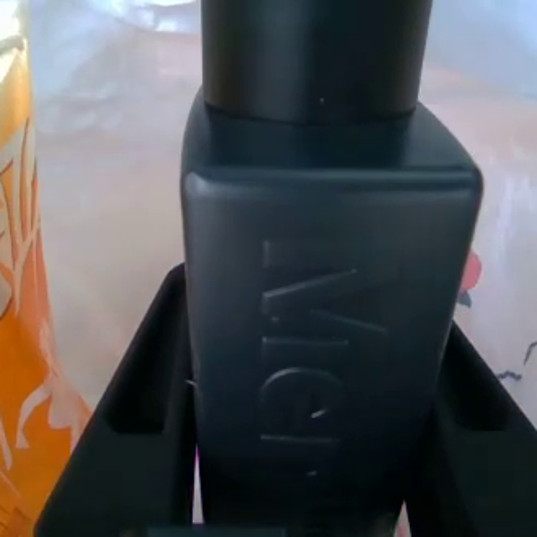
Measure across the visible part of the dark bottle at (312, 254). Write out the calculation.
True span ≈ 3.3 cm
Edges: (186, 254), (465, 254)
Apparent span = 465 − 186 = 279 px
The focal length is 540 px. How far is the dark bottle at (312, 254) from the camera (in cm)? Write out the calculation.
Depth = focal length × true span ÷ apparent span = 540 × 3.3 ÷ 279 = 6.4 cm
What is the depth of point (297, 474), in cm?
8.4
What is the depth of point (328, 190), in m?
0.06
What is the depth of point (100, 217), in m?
0.24
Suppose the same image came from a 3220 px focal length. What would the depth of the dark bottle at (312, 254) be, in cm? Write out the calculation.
Depth = focal length × true span ÷ apparent span = 3220 × 3.3 ÷ 279 = 38.1 cm
